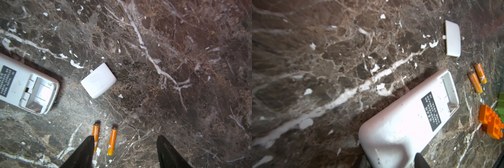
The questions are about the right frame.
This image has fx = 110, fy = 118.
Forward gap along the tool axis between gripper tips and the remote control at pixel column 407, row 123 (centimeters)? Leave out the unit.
1.7
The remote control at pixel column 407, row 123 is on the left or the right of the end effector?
right
